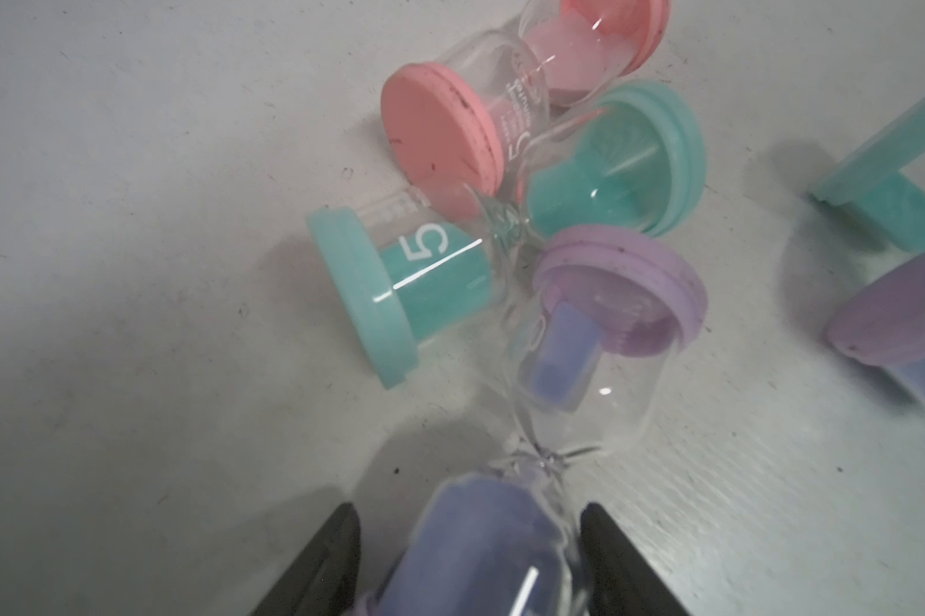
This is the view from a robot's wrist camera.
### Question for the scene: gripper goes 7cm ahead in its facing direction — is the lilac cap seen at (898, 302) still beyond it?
No.

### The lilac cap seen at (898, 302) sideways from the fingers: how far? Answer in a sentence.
The lateral move that lines the hand up with the lilac cap seen at (898, 302) is 13.4cm to the right.

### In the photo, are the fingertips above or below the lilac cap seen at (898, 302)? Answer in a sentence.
The fingertips appear below the lilac cap seen at (898, 302) in the photo.

